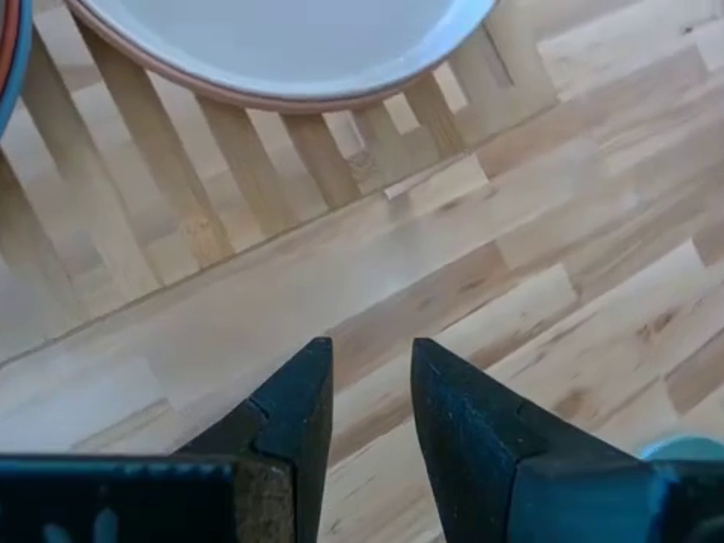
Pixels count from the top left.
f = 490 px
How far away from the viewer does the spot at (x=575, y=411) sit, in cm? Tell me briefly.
The estimated depth of the spot at (x=575, y=411) from the camera is 41.8 centimetres.

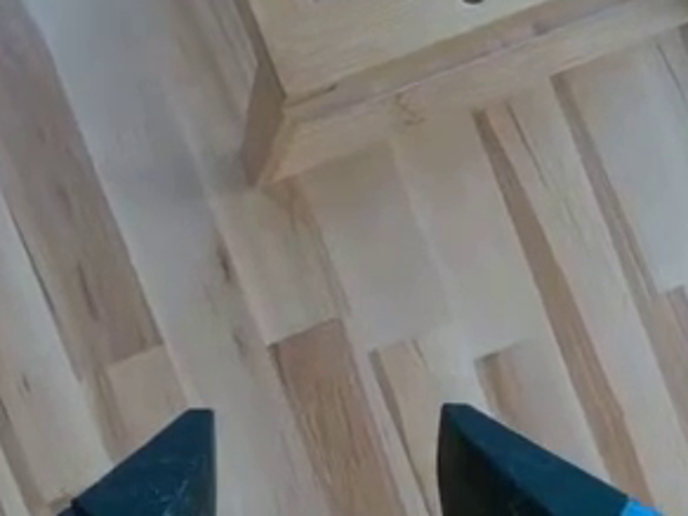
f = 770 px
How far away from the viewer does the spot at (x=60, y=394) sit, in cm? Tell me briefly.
The estimated depth of the spot at (x=60, y=394) from the camera is 34.2 centimetres.

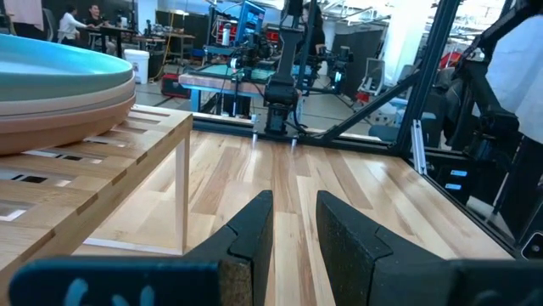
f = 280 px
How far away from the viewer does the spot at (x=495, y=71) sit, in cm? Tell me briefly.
The estimated depth of the spot at (x=495, y=71) from the camera is 233.1 centimetres.

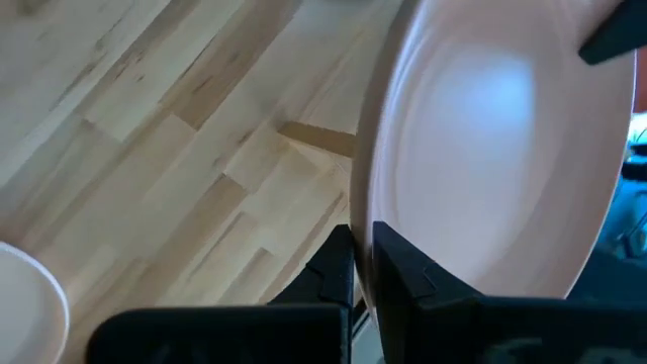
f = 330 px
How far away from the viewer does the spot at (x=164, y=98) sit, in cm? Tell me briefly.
The estimated depth of the spot at (x=164, y=98) from the camera is 30.5 centimetres.

